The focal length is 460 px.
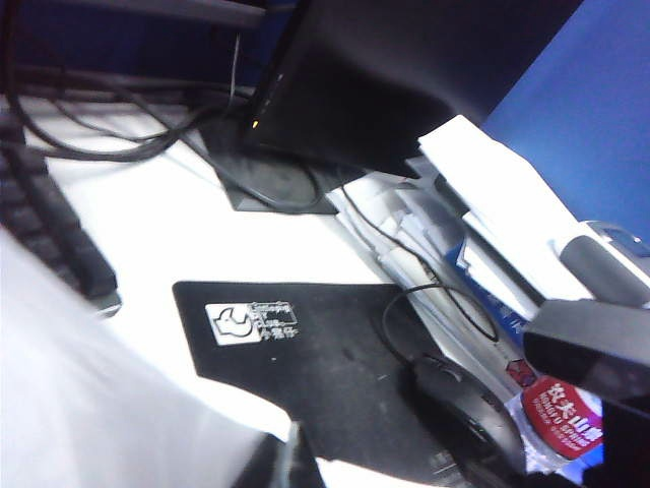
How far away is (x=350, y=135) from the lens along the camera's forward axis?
19.95 inches

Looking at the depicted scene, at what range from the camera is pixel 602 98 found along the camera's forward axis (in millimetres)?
561

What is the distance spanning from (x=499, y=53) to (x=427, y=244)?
231mm

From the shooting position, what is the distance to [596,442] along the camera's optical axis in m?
0.36

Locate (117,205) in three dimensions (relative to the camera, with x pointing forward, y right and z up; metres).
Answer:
(0.346, -0.161, 0.029)

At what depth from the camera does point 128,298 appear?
293 mm

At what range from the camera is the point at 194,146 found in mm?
425

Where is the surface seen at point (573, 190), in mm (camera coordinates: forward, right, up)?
(602, 311, 71)

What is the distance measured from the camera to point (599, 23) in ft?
1.79

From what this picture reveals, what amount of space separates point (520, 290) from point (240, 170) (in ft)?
0.95

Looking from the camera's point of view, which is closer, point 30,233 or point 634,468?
point 634,468

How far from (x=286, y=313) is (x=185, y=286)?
81 mm

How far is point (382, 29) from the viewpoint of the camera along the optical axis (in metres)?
0.41

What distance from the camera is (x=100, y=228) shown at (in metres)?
0.32

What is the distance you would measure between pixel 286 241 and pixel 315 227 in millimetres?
54

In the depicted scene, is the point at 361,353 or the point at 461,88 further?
the point at 461,88

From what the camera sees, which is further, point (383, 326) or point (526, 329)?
point (383, 326)
